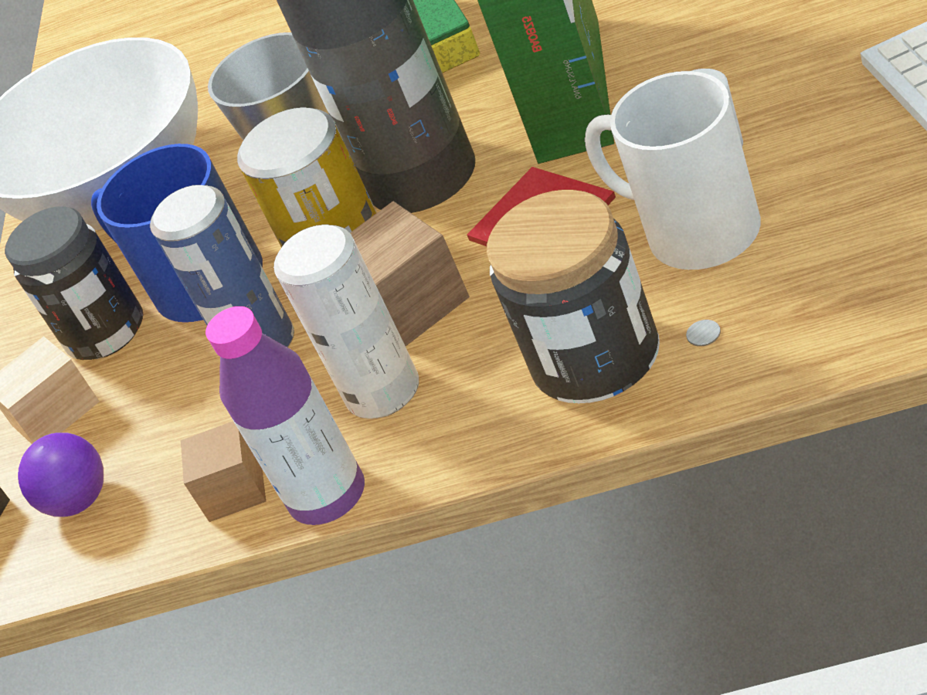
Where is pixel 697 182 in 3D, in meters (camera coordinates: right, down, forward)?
(0.149, -0.105, 1.100)

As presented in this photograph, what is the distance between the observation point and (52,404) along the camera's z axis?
122.6 centimetres

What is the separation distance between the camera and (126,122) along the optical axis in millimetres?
1467

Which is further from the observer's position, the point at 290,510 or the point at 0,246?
the point at 0,246

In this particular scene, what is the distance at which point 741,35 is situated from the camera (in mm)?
1316

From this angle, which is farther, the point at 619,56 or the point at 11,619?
the point at 619,56

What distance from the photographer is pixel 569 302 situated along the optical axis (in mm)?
1030

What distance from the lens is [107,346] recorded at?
50.09 inches

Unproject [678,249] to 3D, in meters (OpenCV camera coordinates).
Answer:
(0.142, -0.065, 1.143)

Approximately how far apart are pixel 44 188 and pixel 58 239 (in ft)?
0.762

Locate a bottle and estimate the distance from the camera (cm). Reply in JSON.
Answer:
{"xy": [284, 420], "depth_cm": 103.4}

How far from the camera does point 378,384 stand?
1.123m

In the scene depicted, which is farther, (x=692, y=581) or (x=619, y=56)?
(x=692, y=581)

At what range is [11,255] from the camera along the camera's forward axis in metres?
1.228

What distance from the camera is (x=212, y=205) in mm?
1142

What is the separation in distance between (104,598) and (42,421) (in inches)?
6.74

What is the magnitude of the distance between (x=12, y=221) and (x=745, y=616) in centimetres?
82.8

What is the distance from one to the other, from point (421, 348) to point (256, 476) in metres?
0.147

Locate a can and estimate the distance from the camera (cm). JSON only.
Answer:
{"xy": [303, 174], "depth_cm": 119.1}
